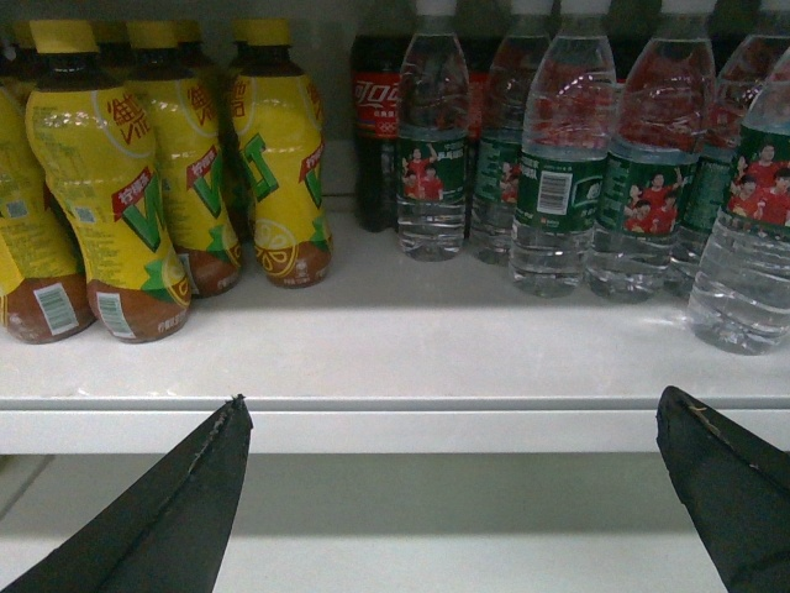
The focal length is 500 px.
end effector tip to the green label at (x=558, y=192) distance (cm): 30.9
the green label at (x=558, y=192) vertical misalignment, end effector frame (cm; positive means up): -4.2
